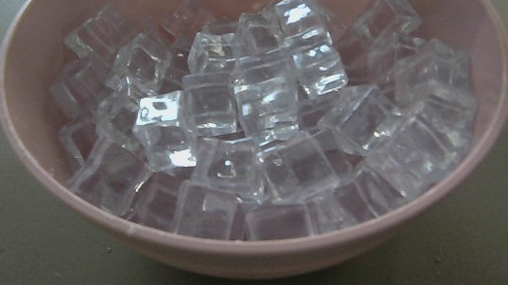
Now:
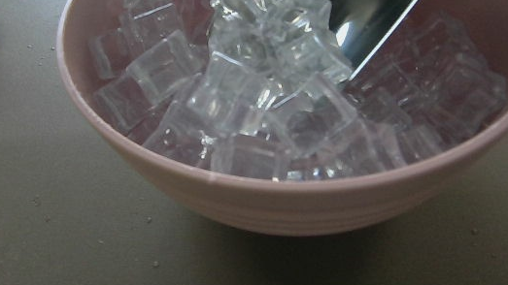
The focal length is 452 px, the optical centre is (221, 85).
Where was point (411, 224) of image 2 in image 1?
[376, 252]
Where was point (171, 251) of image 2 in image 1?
[131, 284]
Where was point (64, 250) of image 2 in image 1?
[18, 284]
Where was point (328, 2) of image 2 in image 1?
moved
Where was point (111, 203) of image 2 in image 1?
[68, 231]
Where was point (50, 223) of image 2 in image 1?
[4, 254]
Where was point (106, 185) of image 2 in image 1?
[64, 212]
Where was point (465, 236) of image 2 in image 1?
[429, 264]
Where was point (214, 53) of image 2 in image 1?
moved
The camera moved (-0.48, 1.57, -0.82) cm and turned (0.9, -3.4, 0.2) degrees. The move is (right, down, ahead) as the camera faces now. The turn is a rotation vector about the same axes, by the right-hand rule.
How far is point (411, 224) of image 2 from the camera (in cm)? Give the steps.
Same point in image 1: (376, 252)
Lens distortion: small
Corrected for the turn = (376, 252) rotated by (-0.9, 3.4, -0.2) degrees = (408, 263)
Parallax in y = 263 - 224 = 39 px
Pixels from centre = 263 - 85 = 178 px
Depth = (focal length · move down - pixels from centre · move ahead) / parallax = (452 · 1.57 - 178 · (-0.82)) / 39 = (709.64 - (-145.96)) / 39 = 855.6 / 39 = 21.9 cm
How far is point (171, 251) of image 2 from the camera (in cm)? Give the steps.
Same point in image 1: (131, 284)
Lens distortion: small
Corrected for the turn = (131, 284) rotated by (-0.9, 3.4, -0.2) degrees = (159, 291)
Parallax in y = 291 - 251 = 40 px
Pixels from centre = 291 - 85 = 206 px
Depth = (focal length · move down - pixels from centre · move ahead) / parallax = (452 · 1.57 - 206 · (-0.82)) / 40 = (709.64 - (-168.92)) / 40 = 878.56 / 40 = 22.0 cm
